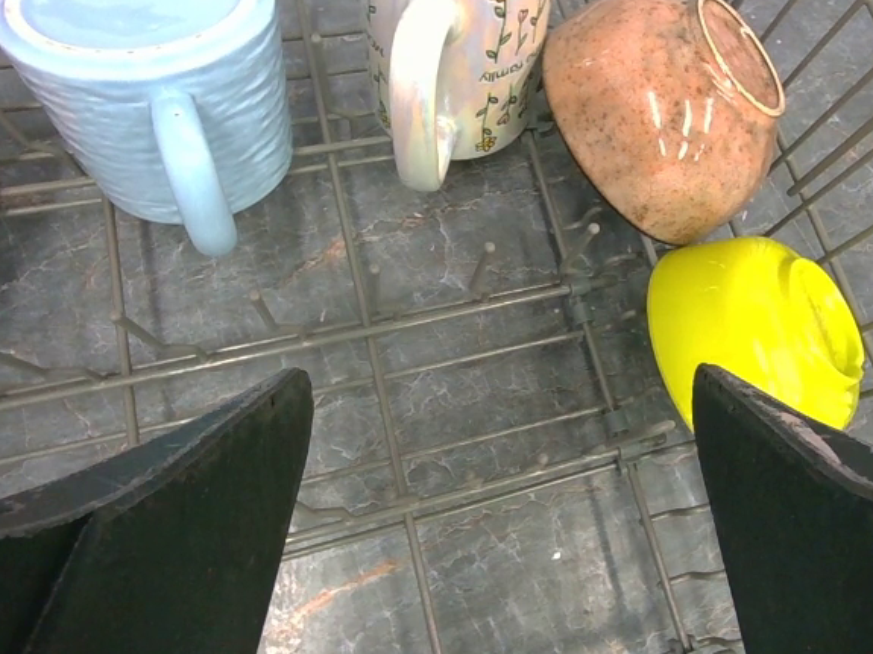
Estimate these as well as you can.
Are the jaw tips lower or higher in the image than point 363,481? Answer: Higher.
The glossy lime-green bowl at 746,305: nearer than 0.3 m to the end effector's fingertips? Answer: Yes.
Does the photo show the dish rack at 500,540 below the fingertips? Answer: Yes.
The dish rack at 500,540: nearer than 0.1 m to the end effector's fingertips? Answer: No.
